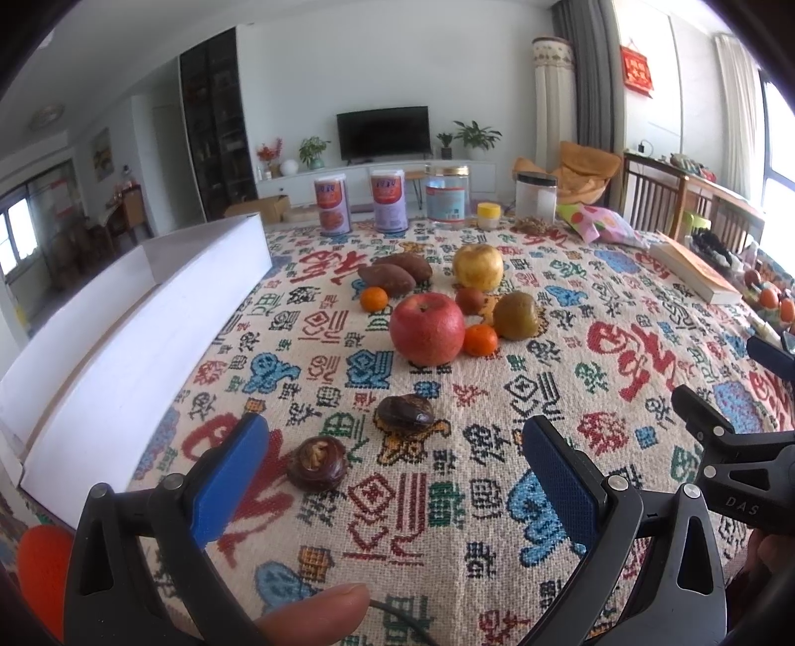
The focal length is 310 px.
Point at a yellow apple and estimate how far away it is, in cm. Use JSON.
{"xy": [476, 263], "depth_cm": 34.4}
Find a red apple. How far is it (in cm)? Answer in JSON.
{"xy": [426, 324], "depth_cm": 24.4}
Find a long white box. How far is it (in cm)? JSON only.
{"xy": [144, 353], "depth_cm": 21.6}
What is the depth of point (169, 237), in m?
0.430
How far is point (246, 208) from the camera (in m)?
2.543
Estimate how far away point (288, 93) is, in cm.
225.0
